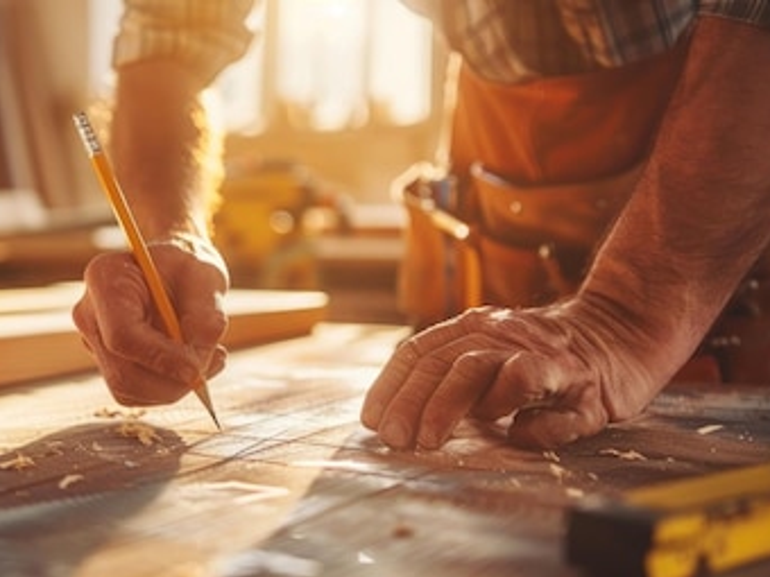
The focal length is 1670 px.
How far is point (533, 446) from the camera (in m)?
0.80
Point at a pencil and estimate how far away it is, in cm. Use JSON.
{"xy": [139, 247], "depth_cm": 86.5}
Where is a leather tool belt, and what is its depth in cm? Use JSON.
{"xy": [565, 240], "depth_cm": 114.6}
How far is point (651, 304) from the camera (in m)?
0.85
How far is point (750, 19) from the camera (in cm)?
85.9
